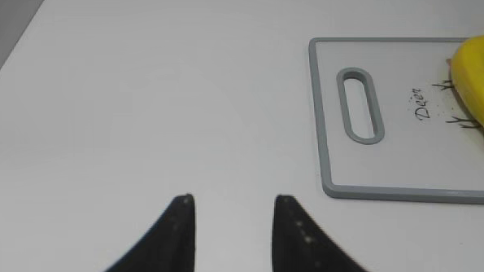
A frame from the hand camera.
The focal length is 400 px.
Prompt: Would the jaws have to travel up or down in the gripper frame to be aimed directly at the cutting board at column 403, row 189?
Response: Down.

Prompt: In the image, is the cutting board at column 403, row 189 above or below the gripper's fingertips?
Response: Above.

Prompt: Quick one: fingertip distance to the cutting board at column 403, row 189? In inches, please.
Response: Approx. 11.5in.

